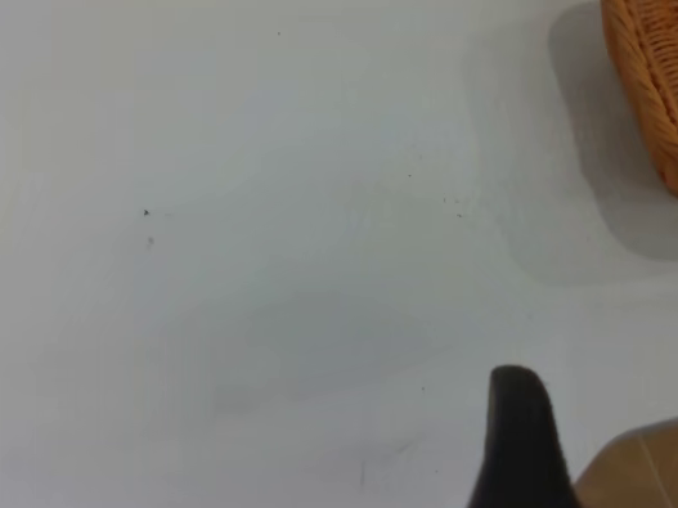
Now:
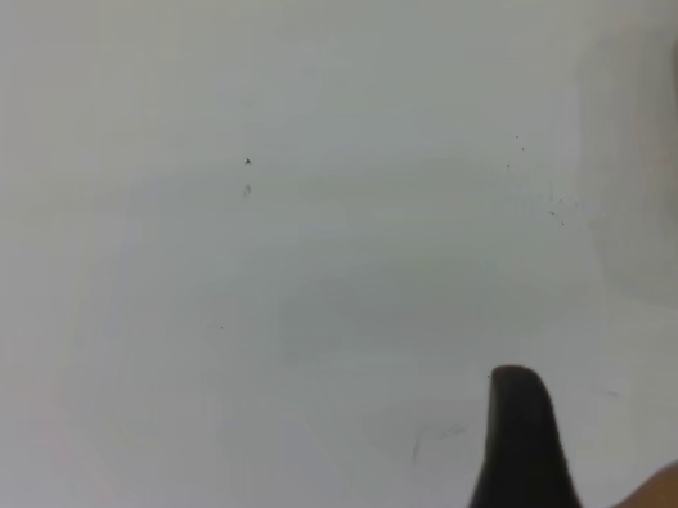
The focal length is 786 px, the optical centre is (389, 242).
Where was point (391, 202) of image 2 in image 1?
[299, 230]
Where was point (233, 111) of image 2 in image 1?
[119, 161]
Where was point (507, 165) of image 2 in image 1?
[408, 174]
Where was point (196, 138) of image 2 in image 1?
[83, 195]
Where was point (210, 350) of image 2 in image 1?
[133, 414]
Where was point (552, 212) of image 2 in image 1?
[459, 214]
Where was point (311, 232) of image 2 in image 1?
[221, 273]
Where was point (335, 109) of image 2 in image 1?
[226, 145]
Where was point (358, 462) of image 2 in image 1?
[306, 501]
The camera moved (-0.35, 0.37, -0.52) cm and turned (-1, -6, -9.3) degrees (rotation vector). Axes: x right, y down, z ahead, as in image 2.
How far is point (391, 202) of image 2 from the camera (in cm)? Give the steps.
In image 1: (299, 230)
Lens distortion: small
With the camera's turn undone = (299, 230) rotated by (1, 6, 9.3) degrees = (386, 209)
Shift in y = 209 - 202 = 7 px, too small to triangulate
Depth ≈ 46.4 cm
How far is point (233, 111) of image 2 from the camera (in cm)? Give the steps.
In image 1: (119, 161)
Lens distortion: small
With the camera's turn undone = (119, 161) rotated by (1, 6, 9.3) degrees = (224, 115)
Shift in x = 224 - 233 = -9 px, too small to triangulate
Depth ≈ 50.3 cm
